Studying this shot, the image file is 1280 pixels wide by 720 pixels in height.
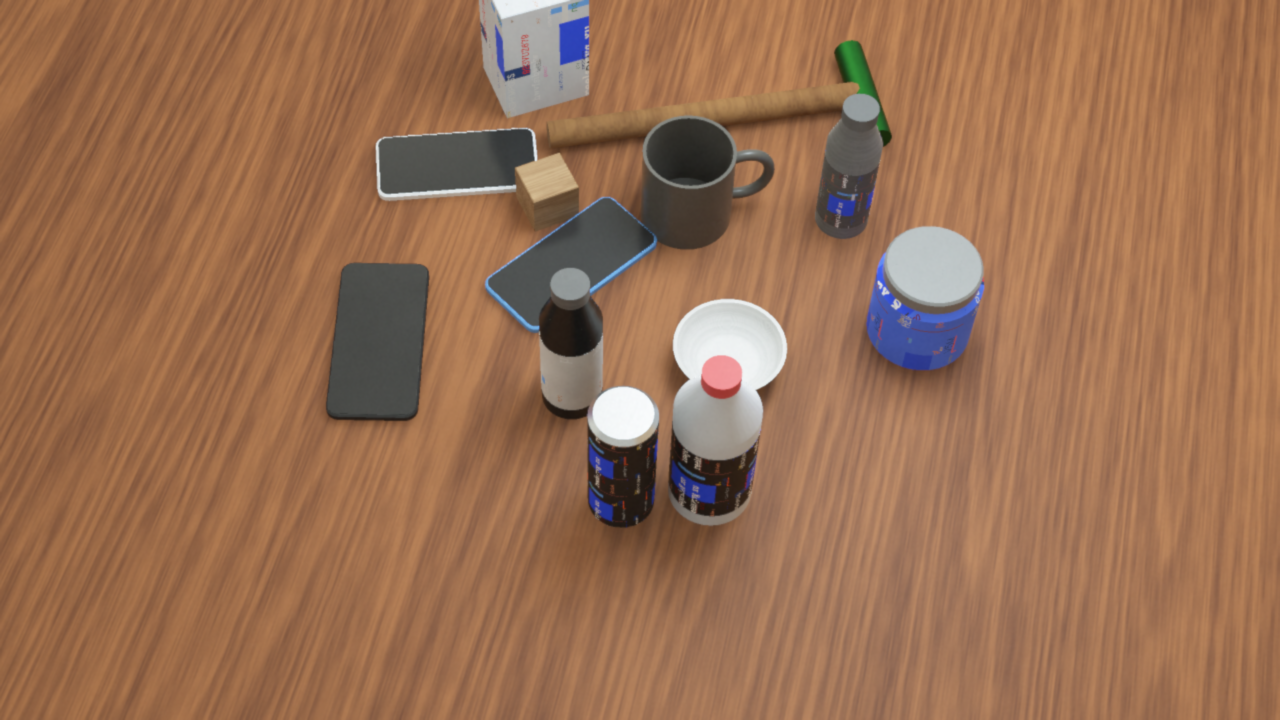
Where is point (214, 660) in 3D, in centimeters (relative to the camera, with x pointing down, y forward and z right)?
(22.7, 141.3, -32.1)

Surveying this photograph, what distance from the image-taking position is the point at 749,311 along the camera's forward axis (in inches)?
61.88

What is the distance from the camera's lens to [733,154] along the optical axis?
5.199ft

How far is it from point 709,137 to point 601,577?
406 mm

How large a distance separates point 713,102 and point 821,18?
0.559ft

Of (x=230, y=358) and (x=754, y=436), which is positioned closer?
(x=754, y=436)

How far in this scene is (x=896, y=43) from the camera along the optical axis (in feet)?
5.818

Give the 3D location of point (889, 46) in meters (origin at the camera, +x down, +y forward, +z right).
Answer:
(-0.296, 1.771, 0.236)

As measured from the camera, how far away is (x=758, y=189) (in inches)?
64.49

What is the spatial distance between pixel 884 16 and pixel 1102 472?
1.705ft

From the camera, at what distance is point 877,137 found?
5.104 feet

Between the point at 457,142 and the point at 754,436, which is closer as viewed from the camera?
the point at 754,436

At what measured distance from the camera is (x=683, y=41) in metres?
1.769

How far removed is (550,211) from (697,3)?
303mm

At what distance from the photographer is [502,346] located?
157.5 cm

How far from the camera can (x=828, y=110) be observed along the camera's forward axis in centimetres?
171.1

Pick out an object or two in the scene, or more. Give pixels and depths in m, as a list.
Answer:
- phone [452,163]: 1.671 m

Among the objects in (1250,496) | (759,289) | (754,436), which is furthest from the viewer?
(759,289)
